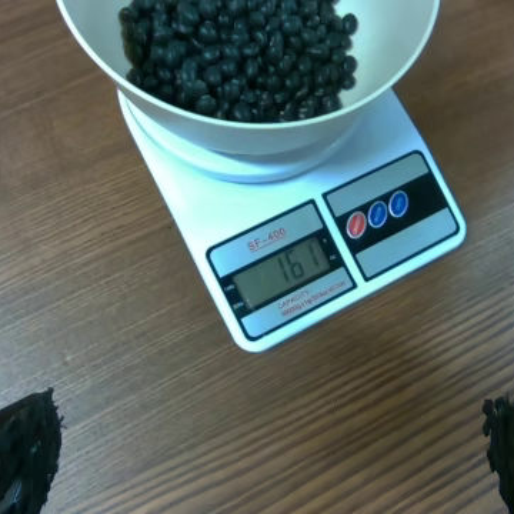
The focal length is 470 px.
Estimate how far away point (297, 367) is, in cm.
26.2
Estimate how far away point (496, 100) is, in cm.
31.5
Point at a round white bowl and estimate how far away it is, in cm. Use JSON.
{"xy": [396, 22], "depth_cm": 23.3}
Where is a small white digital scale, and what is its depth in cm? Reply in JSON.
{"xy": [301, 242], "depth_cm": 25.7}
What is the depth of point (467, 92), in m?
0.31
